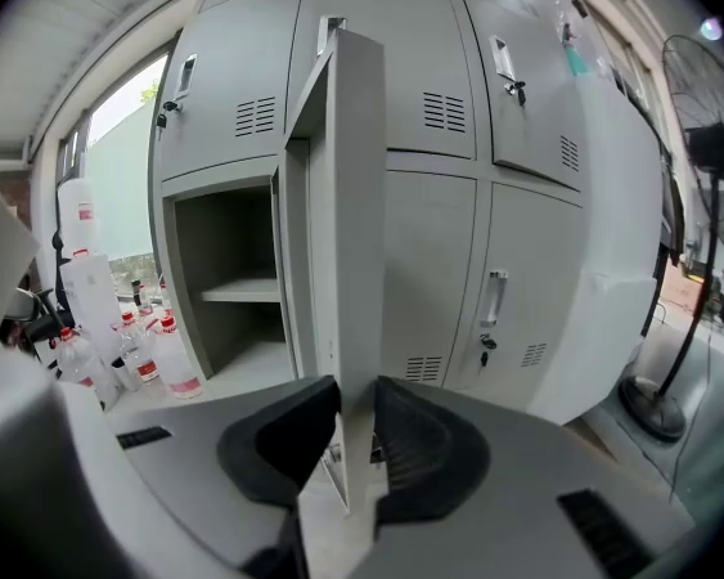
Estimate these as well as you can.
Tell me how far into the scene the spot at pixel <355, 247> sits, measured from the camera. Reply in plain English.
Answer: Seen from the camera, the spot at pixel <355, 247> lies at a depth of 7.8 cm.
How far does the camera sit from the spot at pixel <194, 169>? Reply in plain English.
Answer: As far as I can tell, the spot at pixel <194, 169> is 22.9 cm from the camera.
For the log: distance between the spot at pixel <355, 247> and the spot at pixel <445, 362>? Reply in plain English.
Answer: As the crow flies, the spot at pixel <355, 247> to the spot at pixel <445, 362> is 35.7 cm.
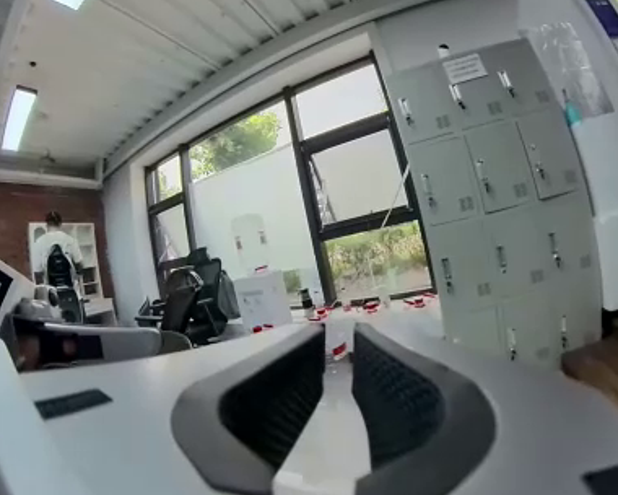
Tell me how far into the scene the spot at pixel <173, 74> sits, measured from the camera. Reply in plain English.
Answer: Seen from the camera, the spot at pixel <173, 74> lies at a depth of 196.0 cm.
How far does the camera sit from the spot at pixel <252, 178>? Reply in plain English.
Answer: As far as I can tell, the spot at pixel <252, 178> is 253.3 cm from the camera.
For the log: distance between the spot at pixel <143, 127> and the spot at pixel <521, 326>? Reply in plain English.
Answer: As the crow flies, the spot at pixel <143, 127> to the spot at pixel <521, 326> is 418.3 cm.
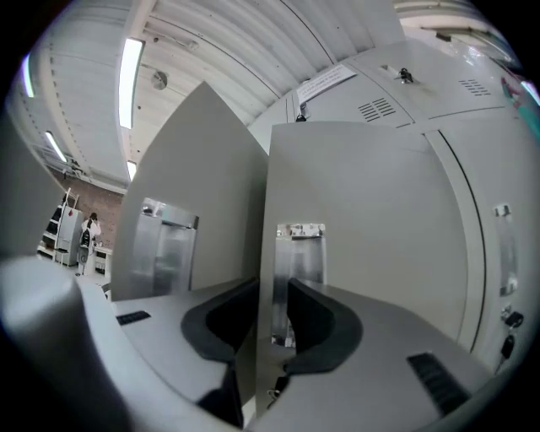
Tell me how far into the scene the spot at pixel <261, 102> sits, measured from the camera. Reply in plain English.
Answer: Seen from the camera, the spot at pixel <261, 102> lies at a depth of 125.3 cm.
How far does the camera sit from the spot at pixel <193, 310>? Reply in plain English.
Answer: As far as I can tell, the spot at pixel <193, 310> is 5.0 cm from the camera.
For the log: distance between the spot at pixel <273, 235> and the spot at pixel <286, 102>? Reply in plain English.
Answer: As the crow flies, the spot at pixel <273, 235> to the spot at pixel <286, 102> is 57.2 cm.
